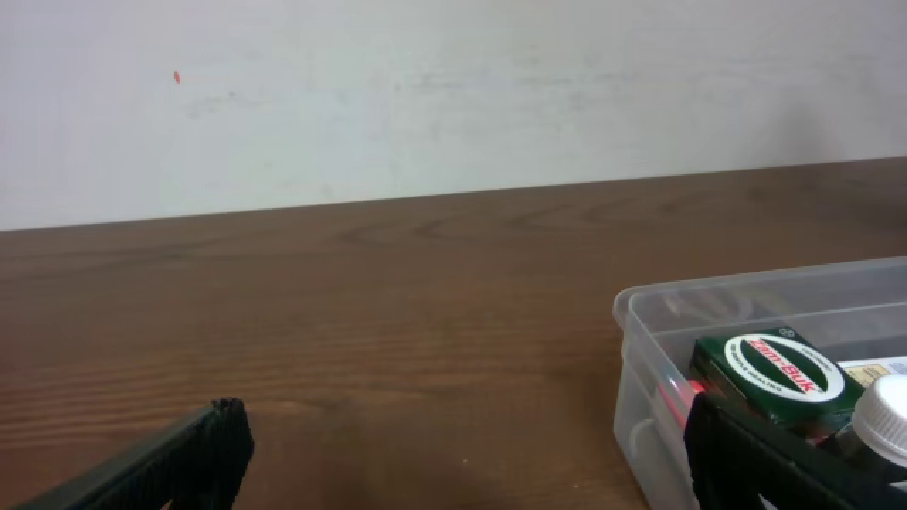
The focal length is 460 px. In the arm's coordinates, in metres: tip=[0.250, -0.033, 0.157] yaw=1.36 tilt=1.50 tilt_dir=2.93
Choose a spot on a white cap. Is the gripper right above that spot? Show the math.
White cap: at (880, 411)
Going straight down, the gripper lands: below the image
Error right in the image: about 0.151 m
Error up in the image: about 0.048 m
Image right, in the arm's axes = (cos(yaw), sin(yaw)) = (cos(1.36), sin(1.36)) = (0.209, 0.978)
Image up, in the arm's axes = (-sin(yaw), cos(yaw)) = (-0.978, 0.209)
Move = error right * image right + error up * image up = 0.151 * (0.209, 0.978) + 0.048 * (-0.978, 0.209) = (-0.015, 0.158) m
New position = tip + move = (0.250, -0.033) + (-0.015, 0.158) = (0.235, 0.125) m
Length of the move = sqrt((-0.015)^2 + 0.158^2) = 0.159 m
Lined up (within 0.02 m)? 0.159 >= 0.02, so no
